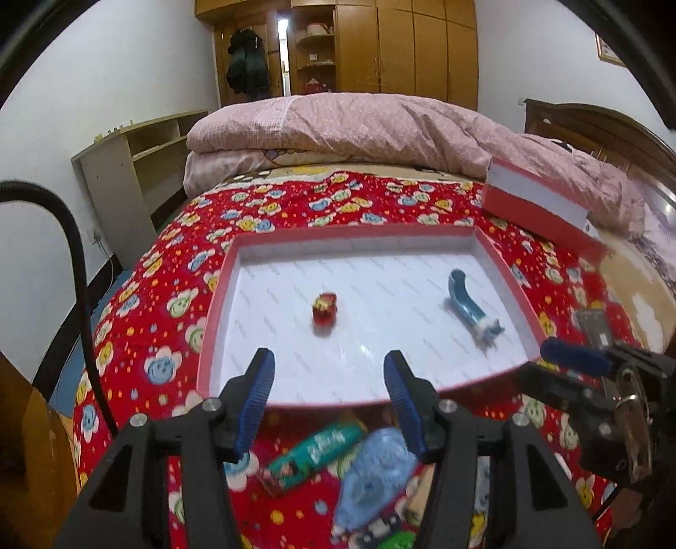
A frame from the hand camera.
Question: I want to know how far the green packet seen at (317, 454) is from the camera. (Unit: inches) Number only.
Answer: 6

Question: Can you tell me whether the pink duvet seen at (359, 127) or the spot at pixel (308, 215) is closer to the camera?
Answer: spot at pixel (308, 215)

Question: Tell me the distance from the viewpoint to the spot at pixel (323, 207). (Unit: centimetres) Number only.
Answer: 40

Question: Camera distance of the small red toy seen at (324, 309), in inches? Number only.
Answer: 8

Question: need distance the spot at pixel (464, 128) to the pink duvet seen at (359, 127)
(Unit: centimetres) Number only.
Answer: 34

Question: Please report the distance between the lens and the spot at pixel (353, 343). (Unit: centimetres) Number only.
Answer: 21

